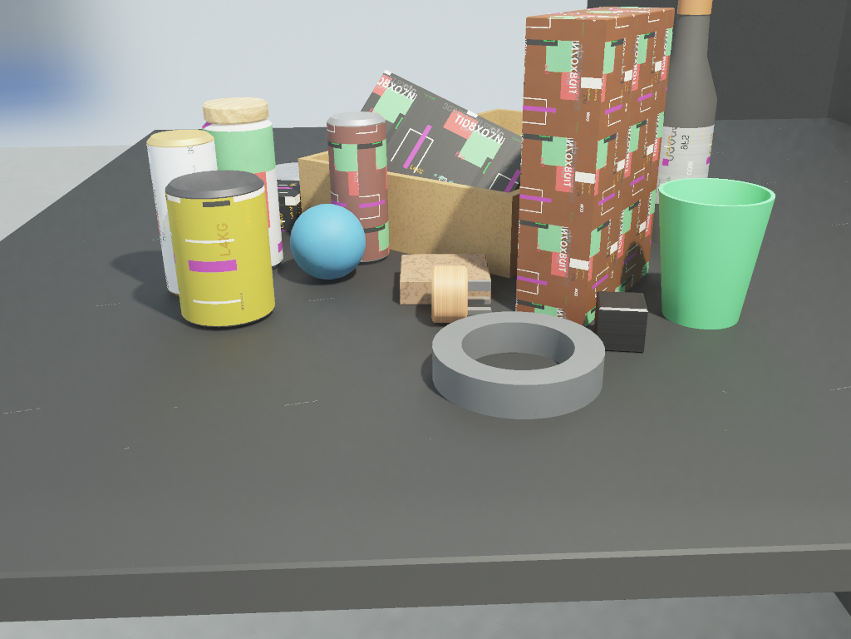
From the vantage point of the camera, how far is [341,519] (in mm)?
425

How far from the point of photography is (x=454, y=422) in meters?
0.513

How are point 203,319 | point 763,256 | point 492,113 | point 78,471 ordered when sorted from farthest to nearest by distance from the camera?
point 492,113
point 763,256
point 203,319
point 78,471

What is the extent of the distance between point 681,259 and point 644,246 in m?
0.108

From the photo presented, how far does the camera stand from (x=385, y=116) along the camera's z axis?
32.20 inches

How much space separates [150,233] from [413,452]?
20.29 inches

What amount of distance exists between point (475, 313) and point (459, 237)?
141mm

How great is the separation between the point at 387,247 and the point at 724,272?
12.35 inches

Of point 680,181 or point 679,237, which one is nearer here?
point 679,237

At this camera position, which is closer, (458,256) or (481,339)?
(481,339)

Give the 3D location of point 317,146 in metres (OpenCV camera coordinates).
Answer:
(-0.166, -0.266, 1.278)

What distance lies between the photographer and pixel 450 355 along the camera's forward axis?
54.4 cm

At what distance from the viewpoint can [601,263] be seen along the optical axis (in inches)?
25.26

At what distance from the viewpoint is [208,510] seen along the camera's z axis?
433 mm

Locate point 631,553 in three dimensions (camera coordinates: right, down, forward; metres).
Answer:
(0.099, 0.113, 0.400)

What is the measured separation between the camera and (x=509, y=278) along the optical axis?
0.743 m

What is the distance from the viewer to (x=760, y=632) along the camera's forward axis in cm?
139.9
